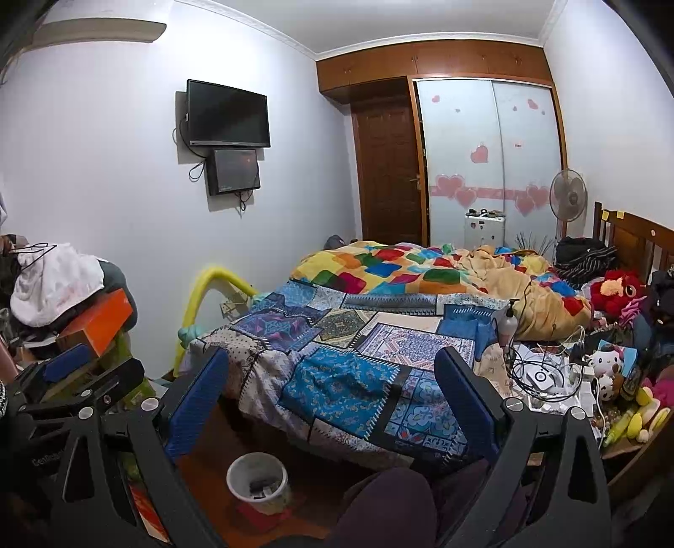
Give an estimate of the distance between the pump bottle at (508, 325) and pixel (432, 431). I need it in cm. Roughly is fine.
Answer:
43 cm
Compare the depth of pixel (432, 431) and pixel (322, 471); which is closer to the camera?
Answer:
pixel (432, 431)
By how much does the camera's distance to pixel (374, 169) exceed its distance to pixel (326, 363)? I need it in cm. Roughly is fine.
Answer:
237 cm
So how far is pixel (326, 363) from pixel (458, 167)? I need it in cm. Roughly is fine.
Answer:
223 cm
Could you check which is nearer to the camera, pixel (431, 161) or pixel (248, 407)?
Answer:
pixel (248, 407)
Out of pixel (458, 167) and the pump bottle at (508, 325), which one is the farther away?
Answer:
pixel (458, 167)
